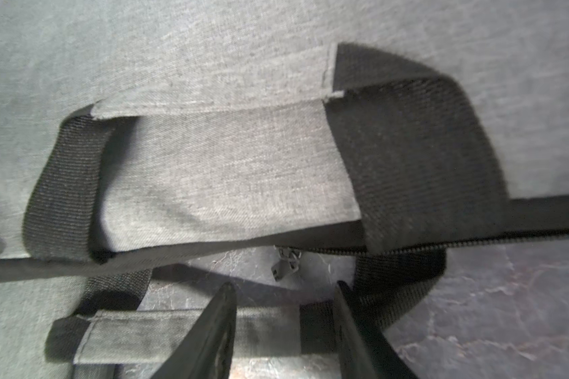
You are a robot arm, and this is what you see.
Distance from the fingertips to the black strap at column 413, row 144: 75 mm.
